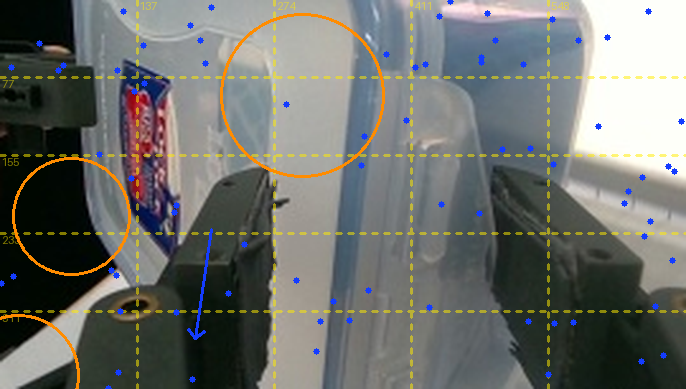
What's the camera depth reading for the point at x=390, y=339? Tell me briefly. 3.7 inches.
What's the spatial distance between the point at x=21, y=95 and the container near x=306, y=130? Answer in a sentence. My estimate is 6.4 inches.
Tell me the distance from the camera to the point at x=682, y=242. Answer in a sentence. That's 14.3 inches.
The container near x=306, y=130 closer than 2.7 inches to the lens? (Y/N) N
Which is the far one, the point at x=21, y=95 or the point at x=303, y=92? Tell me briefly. The point at x=21, y=95, I'd say.
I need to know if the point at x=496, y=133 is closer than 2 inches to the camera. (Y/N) N
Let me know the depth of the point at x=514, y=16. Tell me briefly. Roughly 3.8 inches.
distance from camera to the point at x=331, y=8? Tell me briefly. 3.3 inches or so.
